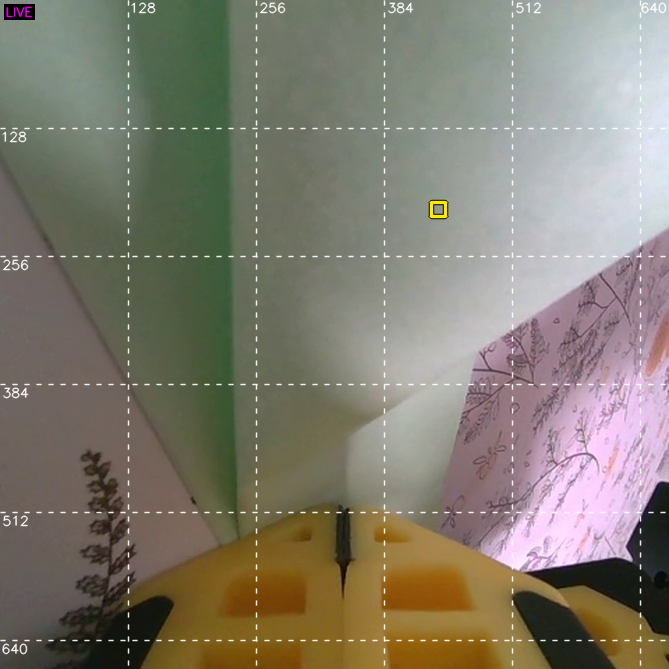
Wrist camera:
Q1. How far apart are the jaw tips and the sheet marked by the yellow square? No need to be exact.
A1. Approximately 2 inches.

